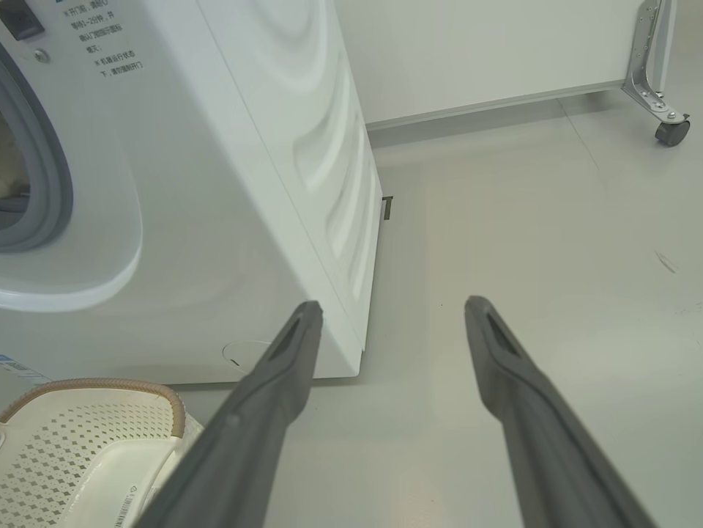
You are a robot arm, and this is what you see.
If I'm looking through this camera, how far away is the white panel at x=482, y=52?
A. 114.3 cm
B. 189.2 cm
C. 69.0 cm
C.
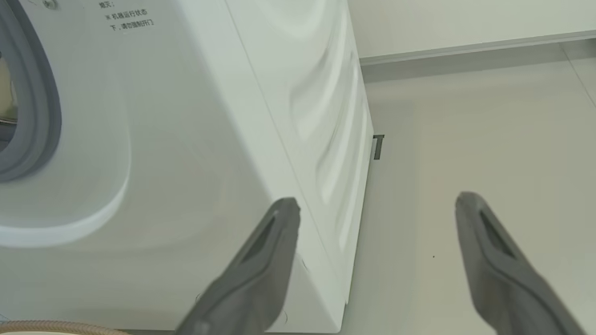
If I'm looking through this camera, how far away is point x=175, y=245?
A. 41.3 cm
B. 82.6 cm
A.
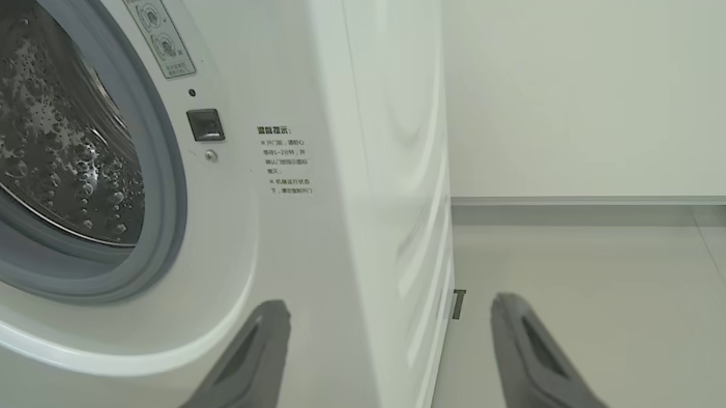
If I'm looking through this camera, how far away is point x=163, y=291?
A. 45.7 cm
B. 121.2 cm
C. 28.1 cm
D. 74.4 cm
A.
